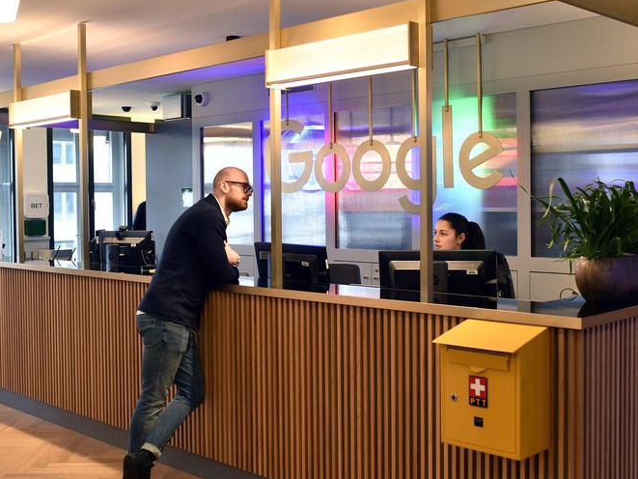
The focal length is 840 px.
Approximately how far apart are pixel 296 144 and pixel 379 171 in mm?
1188

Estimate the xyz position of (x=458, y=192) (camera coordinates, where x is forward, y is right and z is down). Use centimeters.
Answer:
(693, 116, -39)

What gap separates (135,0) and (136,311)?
6.63 feet

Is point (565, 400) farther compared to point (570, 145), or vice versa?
point (570, 145)

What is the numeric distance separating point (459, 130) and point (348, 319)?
3672 mm

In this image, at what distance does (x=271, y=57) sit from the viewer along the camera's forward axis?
163 inches

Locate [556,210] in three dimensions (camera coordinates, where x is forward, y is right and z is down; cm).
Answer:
(321, 92, -11)

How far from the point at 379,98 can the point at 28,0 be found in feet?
10.4

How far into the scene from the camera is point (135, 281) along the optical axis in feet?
15.5

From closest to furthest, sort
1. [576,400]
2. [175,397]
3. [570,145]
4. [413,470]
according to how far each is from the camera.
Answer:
[576,400] → [413,470] → [175,397] → [570,145]

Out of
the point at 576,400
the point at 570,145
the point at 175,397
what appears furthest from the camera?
the point at 570,145

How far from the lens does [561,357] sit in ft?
9.27

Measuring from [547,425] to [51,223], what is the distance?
1108 cm

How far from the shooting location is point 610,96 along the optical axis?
603 cm

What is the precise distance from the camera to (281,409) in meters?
3.92

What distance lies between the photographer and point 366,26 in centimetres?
376

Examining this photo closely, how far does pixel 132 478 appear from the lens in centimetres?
403

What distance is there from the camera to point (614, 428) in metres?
2.97

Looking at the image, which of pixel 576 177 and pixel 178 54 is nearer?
pixel 178 54

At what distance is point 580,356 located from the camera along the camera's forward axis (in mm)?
2780

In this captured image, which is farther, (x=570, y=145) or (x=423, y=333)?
(x=570, y=145)

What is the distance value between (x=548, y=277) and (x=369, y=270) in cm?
178

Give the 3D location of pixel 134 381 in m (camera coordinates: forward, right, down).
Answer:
(4.77, -1.03, 0.80)
